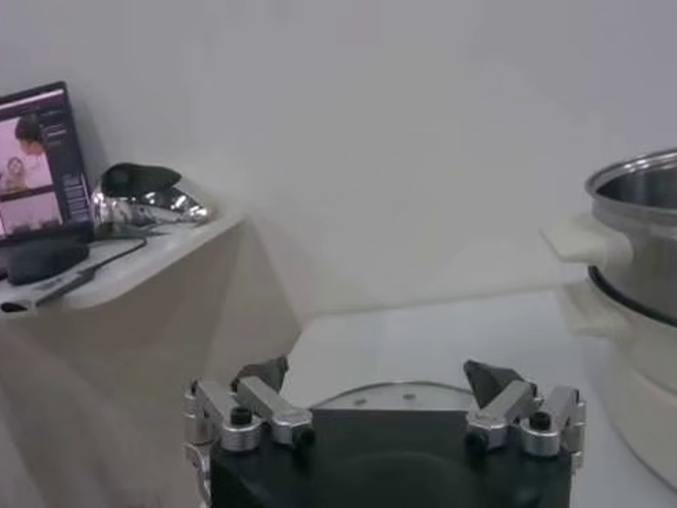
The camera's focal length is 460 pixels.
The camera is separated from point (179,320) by 85.2 cm.
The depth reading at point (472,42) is 62.4 cm.
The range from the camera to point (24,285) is 53.5 cm.
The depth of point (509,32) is 61.2 cm.
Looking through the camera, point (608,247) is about 29.3 cm away.
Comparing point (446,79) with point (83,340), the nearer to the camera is point (446,79).
